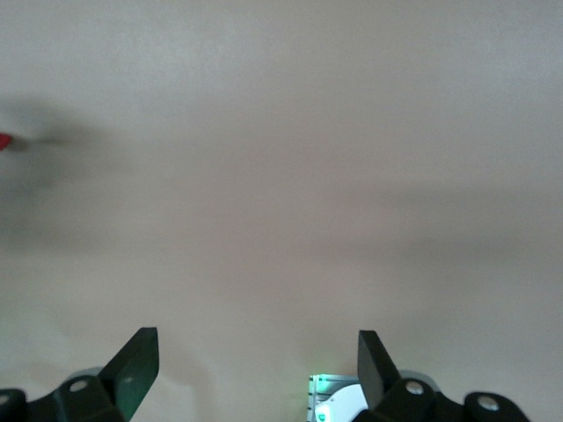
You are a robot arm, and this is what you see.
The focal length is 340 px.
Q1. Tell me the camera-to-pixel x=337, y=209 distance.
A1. approx. 57.4 cm

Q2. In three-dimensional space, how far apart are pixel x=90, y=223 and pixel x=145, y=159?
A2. approx. 16.4 cm

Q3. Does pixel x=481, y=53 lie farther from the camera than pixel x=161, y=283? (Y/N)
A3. N

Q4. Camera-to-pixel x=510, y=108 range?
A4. approx. 51.1 cm

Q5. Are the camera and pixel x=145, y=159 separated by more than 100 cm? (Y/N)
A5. N

